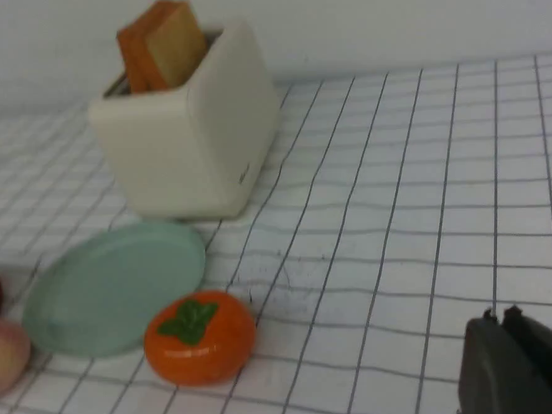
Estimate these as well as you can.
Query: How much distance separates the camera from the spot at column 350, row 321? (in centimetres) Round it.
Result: roughly 47 cm
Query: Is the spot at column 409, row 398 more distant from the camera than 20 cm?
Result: yep
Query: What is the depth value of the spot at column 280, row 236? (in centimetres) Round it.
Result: roughly 59 cm
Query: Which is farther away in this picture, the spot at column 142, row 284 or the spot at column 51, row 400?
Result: the spot at column 142, row 284
